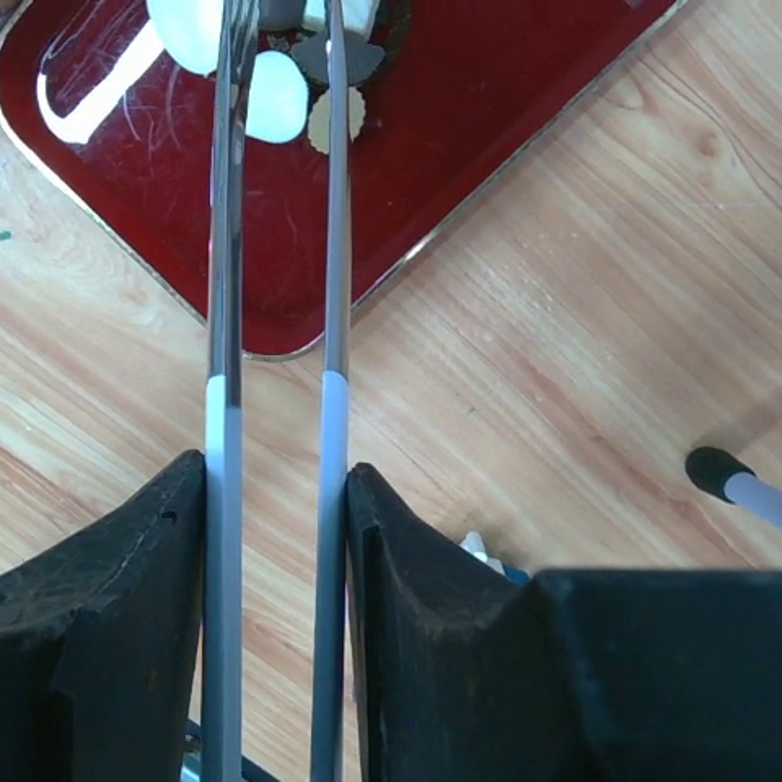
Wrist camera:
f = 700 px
Operator: Hey, is the hand aimed at the tray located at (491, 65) to within about 40 millimeters?
Robot: No
Operator: How far must you still advance to be level with the tray, in millimetres? Leave out the unit.
Robot: 184
